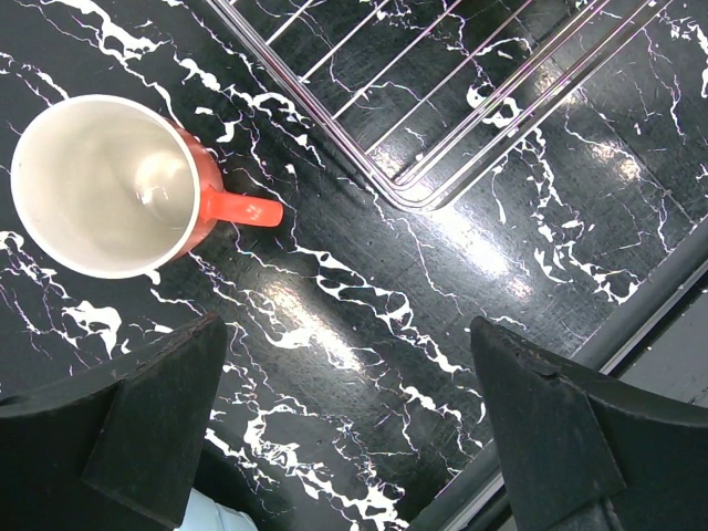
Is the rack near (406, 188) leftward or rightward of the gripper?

Right

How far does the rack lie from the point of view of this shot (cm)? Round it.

About 31 cm

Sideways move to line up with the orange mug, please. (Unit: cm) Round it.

Left 15 cm

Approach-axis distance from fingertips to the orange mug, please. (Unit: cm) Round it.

About 13 cm

